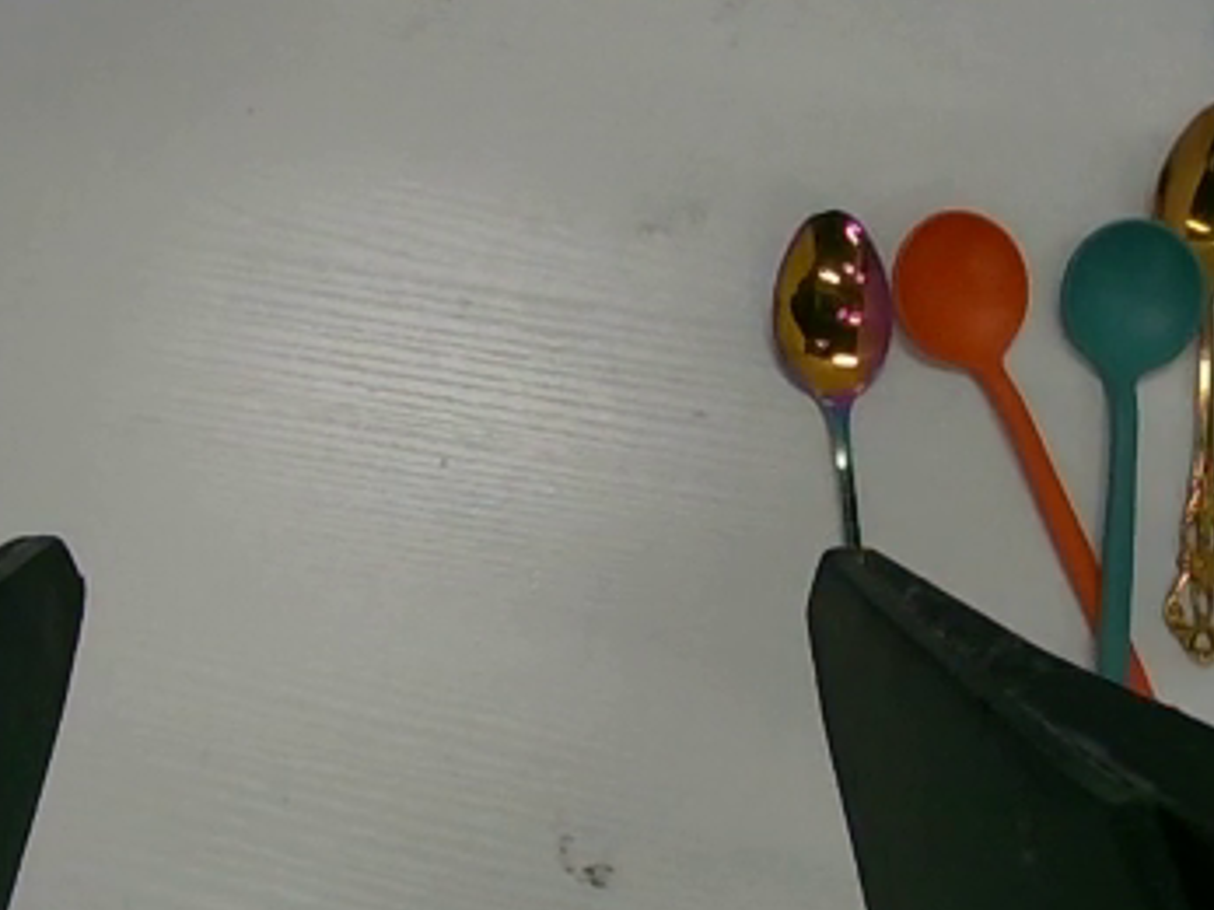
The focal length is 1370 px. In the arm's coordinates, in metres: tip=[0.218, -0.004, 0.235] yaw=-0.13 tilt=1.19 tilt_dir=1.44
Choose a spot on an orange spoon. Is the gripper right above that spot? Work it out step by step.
Orange spoon: at (963, 274)
Where the gripper would land: (471, 738)
Error right in the image ≈ 0.138 m
Error up in the image ≈ 0.127 m
Image right, in the arm's axes = (cos(yaw), sin(yaw)) = (cos(-0.13), sin(-0.13)) = (0.992, -0.130)
Image up, in the arm's axes = (-sin(yaw), cos(yaw)) = (0.130, 0.992)
Move = error right × image right + error up × image up = 0.138 × (0.992, -0.130) + 0.127 × (0.130, 0.992) = (0.153, 0.108) m
New position = tip + move = (0.218, -0.004) + (0.153, 0.108) = (0.371, 0.104) m
Distance to move = √(0.153² + 0.108²) = 0.187 m
Lined up (within 0.02 m)? 0.187 ≥ 0.02, so no
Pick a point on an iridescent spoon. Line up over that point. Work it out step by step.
Iridescent spoon: at (830, 299)
Where the gripper would land: (471, 738)
Error right in the image ≈ 0.099 m
Error up in the image ≈ 0.118 m
Image right, in the arm's axes = (cos(yaw), sin(yaw)) = (cos(-0.13), sin(-0.13)) = (0.992, -0.130)
Image up, in the arm's axes = (-sin(yaw), cos(yaw)) = (0.130, 0.992)
Move = error right × image right + error up × image up = 0.099 × (0.992, -0.130) + 0.118 × (0.130, 0.992) = (0.114, 0.104) m
New position = tip + move = (0.218, -0.004) + (0.114, 0.104) = (0.332, 0.100) m
Distance to move = √(0.114² + 0.104²) = 0.154 m
Lined up already (within 0.02 m)? 0.154 ≥ 0.02, so no
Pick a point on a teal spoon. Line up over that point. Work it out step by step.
Teal spoon: at (1131, 292)
Where the gripper would land: (471, 738)
Error right in the image ≈ 0.187 m
Error up in the image ≈ 0.123 m
Image right, in the arm's axes = (cos(yaw), sin(yaw)) = (cos(-0.13), sin(-0.13)) = (0.992, -0.130)
Image up, in the arm's axes = (-sin(yaw), cos(yaw)) = (0.130, 0.992)
Move = error right × image right + error up × image up = 0.187 × (0.992, -0.130) + 0.123 × (0.130, 0.992) = (0.201, 0.098) m
New position = tip + move = (0.218, -0.004) + (0.201, 0.098) = (0.419, 0.094) m
Distance to move = √(0.201² + 0.098²) = 0.224 m
Lined up already (within 0.02 m)? 0.224 ≥ 0.02, so no
